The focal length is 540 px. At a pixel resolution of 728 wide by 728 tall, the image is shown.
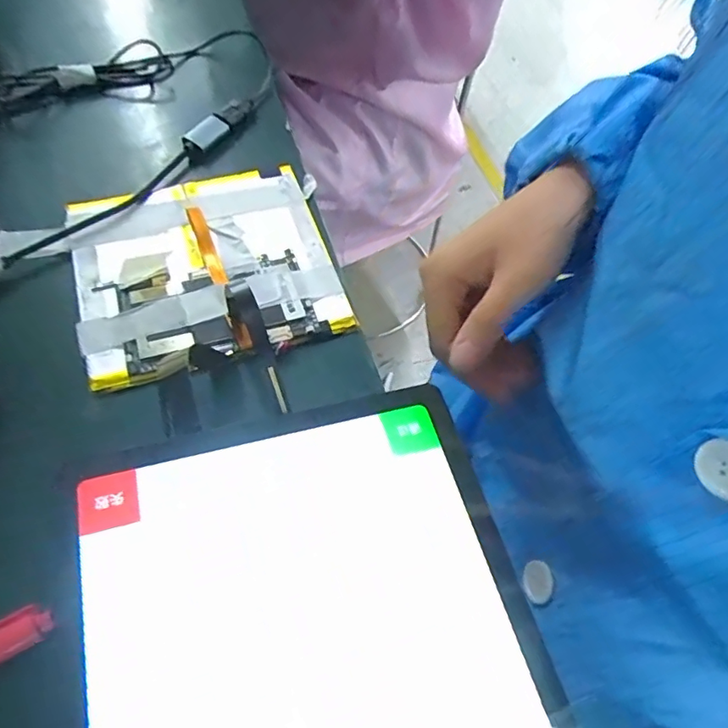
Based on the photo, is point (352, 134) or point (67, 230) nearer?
point (67, 230)

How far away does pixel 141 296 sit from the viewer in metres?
0.269

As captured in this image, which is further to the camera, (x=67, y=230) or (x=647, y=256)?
(x=67, y=230)

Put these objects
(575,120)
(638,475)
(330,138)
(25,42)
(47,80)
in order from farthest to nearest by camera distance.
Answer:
1. (330,138)
2. (25,42)
3. (47,80)
4. (575,120)
5. (638,475)

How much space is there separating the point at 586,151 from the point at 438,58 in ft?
1.044

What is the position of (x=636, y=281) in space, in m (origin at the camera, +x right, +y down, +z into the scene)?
(0.105, -0.032, 0.210)

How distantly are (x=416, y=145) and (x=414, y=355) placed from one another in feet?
1.568

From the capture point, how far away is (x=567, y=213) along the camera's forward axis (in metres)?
0.254

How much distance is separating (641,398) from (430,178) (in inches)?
28.75

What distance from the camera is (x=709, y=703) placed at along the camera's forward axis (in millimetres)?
168

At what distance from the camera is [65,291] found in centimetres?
28.8

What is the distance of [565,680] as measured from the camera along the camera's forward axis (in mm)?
224

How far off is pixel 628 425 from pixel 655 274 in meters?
0.057

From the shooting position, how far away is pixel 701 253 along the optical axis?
0.610ft

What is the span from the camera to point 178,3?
0.443 m

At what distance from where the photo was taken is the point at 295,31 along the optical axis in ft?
2.040

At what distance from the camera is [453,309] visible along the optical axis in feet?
0.855

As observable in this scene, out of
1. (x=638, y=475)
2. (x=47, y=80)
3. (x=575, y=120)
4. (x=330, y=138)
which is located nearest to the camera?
(x=638, y=475)

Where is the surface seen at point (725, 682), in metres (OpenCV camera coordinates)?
(0.115, 0.101, 0.167)

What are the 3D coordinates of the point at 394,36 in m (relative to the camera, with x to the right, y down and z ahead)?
(0.027, -0.298, 0.501)

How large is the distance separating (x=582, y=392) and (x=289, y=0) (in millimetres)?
565

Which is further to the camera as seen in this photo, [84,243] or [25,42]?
[25,42]

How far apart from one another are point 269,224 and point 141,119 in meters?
0.131
